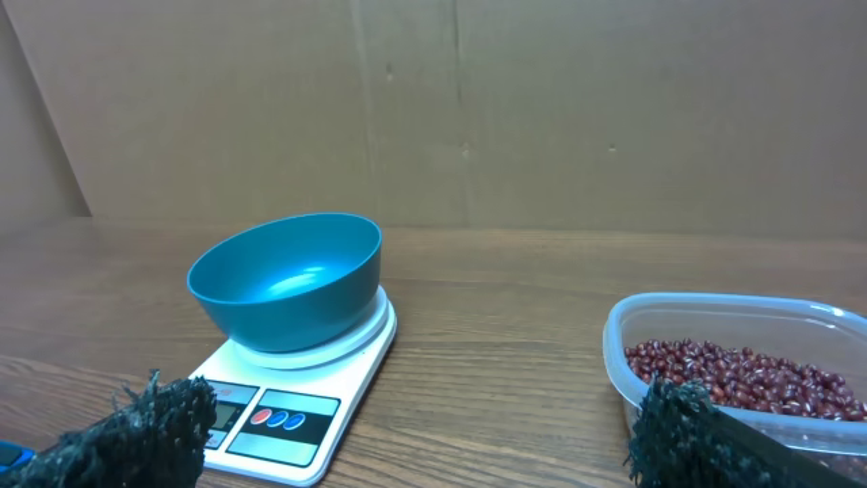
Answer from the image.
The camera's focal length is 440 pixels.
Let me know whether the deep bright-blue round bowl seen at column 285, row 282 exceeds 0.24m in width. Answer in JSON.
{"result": false}
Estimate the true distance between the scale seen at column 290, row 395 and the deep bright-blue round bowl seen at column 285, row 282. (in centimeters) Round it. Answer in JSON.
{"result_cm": 14}
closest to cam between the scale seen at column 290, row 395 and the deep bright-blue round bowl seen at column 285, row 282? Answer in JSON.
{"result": "scale"}
